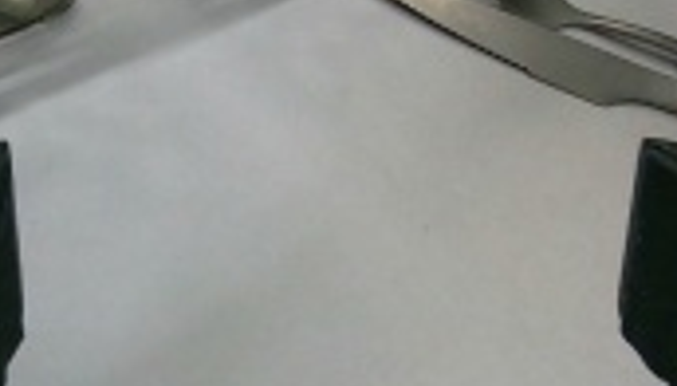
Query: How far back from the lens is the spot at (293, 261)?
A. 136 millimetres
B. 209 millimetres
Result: B. 209 millimetres
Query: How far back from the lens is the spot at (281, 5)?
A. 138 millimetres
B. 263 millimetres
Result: B. 263 millimetres
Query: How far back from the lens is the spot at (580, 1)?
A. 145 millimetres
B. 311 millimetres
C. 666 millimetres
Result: B. 311 millimetres
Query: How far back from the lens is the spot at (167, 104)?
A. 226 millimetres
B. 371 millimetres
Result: A. 226 millimetres
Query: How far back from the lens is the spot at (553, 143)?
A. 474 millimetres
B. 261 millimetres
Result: B. 261 millimetres
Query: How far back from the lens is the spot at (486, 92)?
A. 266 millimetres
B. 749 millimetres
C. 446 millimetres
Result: A. 266 millimetres
